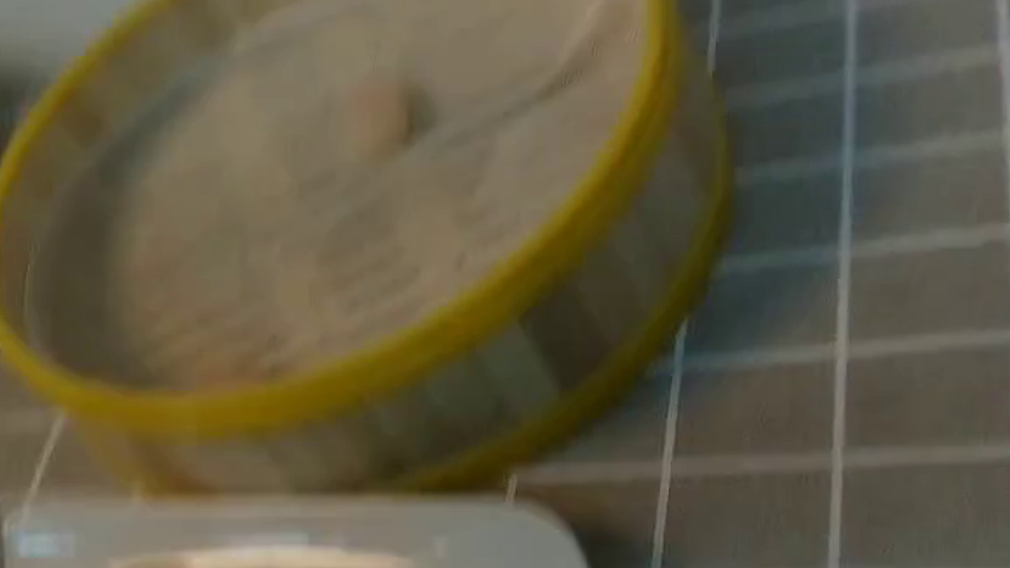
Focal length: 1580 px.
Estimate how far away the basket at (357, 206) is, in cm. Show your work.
Actual span: about 24.0 cm
Edge pixels: (17, 370), (695, 57)
Span in pixels = sqrt((695 - 17)^2 + (370 - 57)^2) = 747 px
Distance from the camera = focal length * actual span / span in pixels = 1580 * 24.0 / 747 = 50.8 cm
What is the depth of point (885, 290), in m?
0.464
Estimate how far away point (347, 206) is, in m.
0.556
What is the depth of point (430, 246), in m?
0.522
